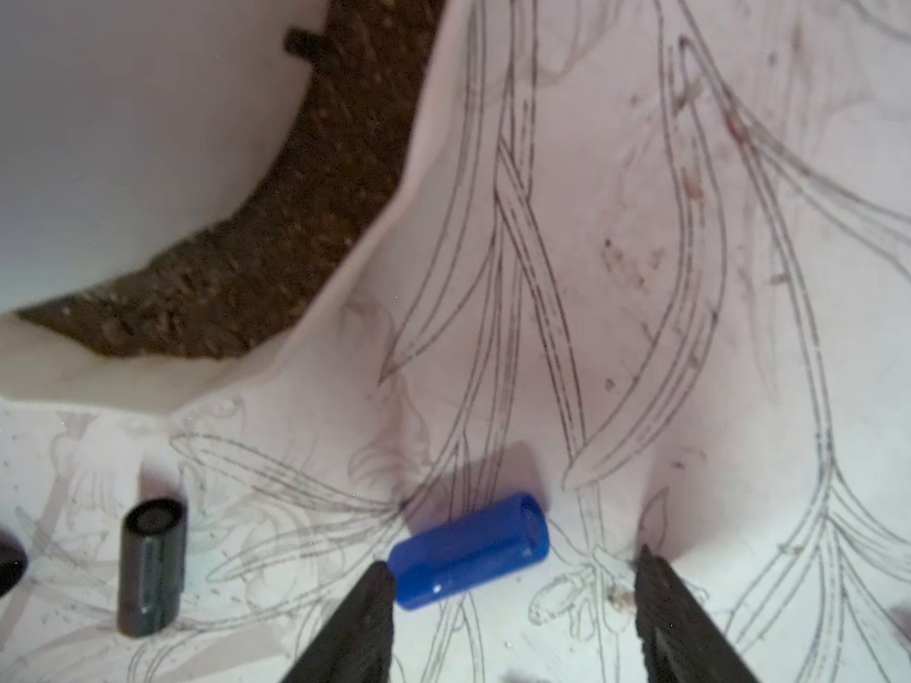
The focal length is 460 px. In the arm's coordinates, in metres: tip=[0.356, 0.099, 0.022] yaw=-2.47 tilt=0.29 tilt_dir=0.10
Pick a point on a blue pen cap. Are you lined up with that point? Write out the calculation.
Blue pen cap: at (471, 548)
Going straight down, the gripper lands at: (512, 577)
Gap right in the image: about -0.009 m
Gap up in the image: about 0.005 m
Image right, in the arm's axes = (cos(yaw), sin(yaw)) = (cos(-2.47), sin(-2.47)) = (-0.783, -0.622)
Image up, in the arm's axes = (-sin(yaw), cos(yaw)) = (0.622, -0.783)
Move = gap right * image right + gap up * image up = -0.009 * (-0.783, -0.622) + 0.005 * (0.622, -0.783) = (0.010, 0.002) m
New position = tip + move = (0.356, 0.099) + (0.010, 0.002) = (0.366, 0.101) m
Distance to move = sqrt(0.010^2 + 0.002^2) = 0.010 m
Lined up (within 0.02 m)? 0.010 < 0.02, so yes
